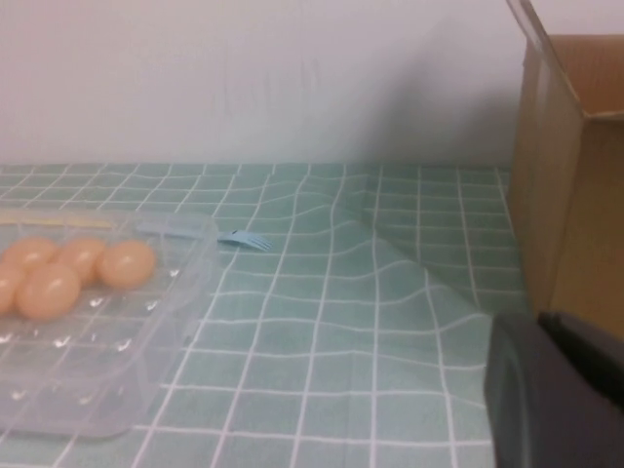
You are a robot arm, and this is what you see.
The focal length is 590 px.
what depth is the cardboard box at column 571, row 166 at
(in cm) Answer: About 35.0 centimetres.
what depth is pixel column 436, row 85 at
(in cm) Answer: About 69.3 centimetres.
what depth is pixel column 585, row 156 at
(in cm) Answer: About 33.9 centimetres.
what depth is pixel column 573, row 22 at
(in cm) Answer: About 64.8 centimetres.
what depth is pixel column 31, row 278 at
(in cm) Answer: About 46.4 centimetres.
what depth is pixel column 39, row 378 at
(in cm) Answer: About 34.7 centimetres.
